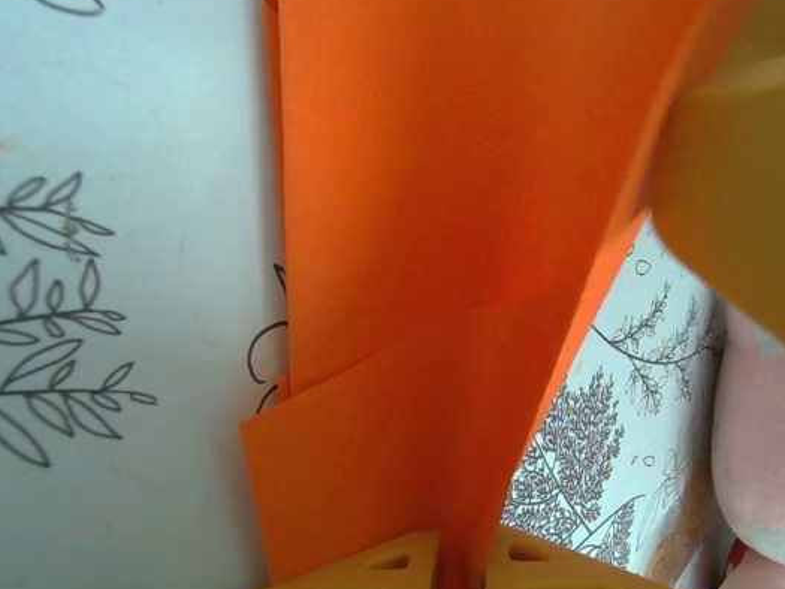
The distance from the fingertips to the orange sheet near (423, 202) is 6cm.
